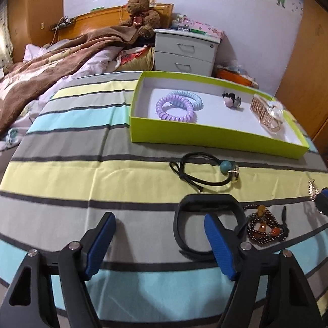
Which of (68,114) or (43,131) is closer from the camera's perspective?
(43,131)

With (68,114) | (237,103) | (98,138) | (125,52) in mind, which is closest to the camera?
(98,138)

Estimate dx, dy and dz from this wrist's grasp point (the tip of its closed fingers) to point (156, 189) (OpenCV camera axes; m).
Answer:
(-0.003, -0.020, 0.010)

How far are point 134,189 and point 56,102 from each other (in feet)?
0.79

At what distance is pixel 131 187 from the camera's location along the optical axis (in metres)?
0.14

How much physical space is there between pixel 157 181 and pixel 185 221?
0.05 m

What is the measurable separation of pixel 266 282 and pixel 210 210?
95 mm

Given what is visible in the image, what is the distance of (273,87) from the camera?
1026mm

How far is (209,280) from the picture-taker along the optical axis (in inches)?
3.65

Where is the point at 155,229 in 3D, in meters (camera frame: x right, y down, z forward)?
(-0.007, 0.052, 0.116)

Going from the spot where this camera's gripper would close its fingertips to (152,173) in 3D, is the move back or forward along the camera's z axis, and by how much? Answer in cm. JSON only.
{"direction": "forward", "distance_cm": 2.0}

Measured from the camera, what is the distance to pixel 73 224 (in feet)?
0.36

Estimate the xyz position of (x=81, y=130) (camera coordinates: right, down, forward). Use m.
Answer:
(-0.106, -0.044, 0.176)

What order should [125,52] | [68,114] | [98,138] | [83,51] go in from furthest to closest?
[125,52] → [83,51] → [68,114] → [98,138]

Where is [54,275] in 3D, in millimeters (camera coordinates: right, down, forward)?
(-91, 90, 78)

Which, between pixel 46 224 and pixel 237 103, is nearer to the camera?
pixel 46 224

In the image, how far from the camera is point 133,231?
0.373ft

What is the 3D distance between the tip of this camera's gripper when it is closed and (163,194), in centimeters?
1.8

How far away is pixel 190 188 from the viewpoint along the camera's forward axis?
14.2cm

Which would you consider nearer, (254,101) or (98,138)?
(98,138)

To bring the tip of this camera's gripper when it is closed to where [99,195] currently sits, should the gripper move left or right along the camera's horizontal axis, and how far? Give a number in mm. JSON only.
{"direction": "left", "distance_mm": 53}

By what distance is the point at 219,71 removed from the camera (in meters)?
0.98

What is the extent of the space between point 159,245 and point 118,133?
13.1cm

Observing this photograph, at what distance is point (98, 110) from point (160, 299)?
0.24 m

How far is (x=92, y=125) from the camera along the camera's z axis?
0.601ft

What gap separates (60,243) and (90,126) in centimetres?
14.3

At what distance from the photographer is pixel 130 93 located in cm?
23.8
